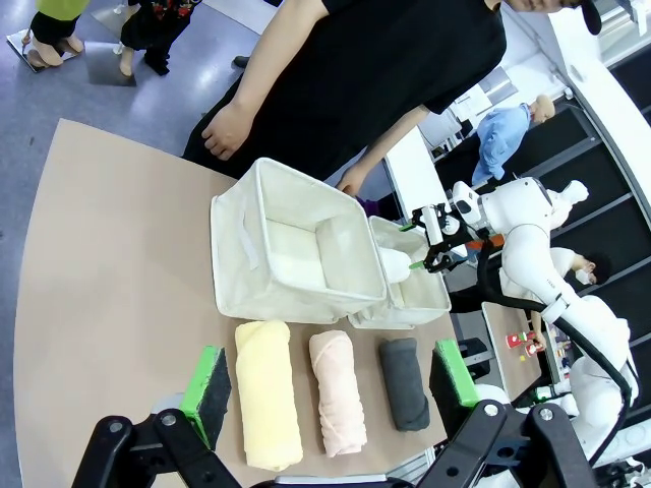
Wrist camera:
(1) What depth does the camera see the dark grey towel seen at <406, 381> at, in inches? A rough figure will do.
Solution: 29 inches
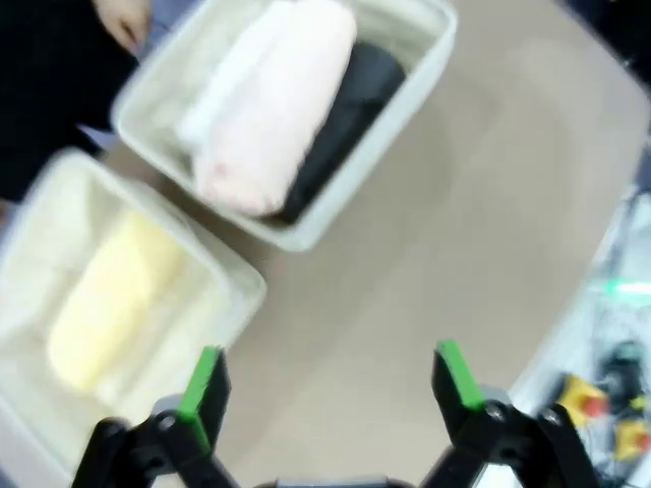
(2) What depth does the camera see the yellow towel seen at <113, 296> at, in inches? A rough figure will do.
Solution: 13 inches
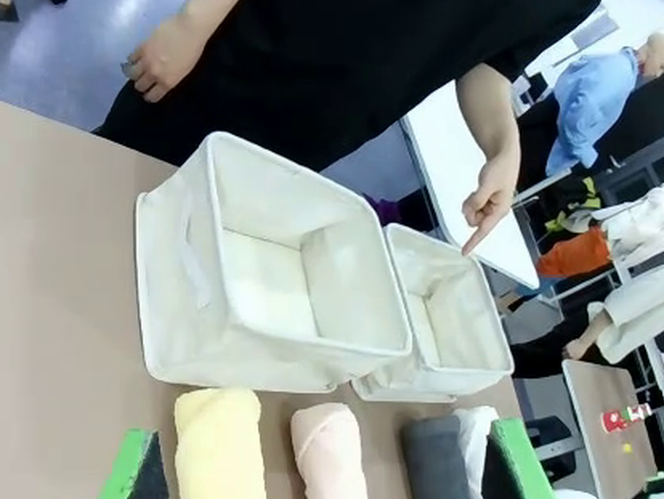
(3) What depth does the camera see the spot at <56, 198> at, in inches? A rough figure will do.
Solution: 21 inches
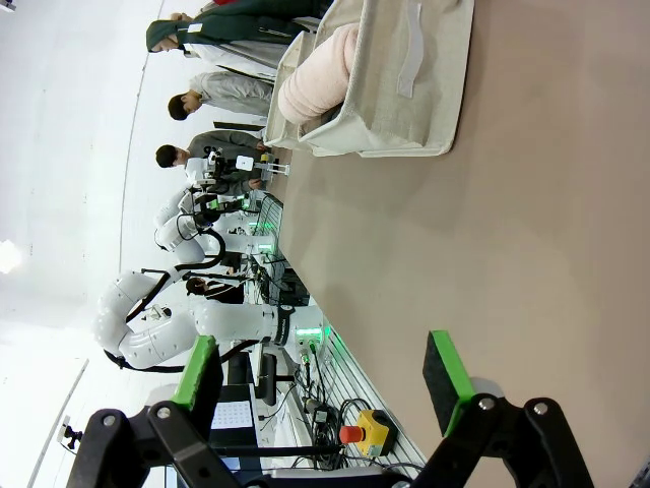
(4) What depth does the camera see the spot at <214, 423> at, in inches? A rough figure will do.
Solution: 50 inches
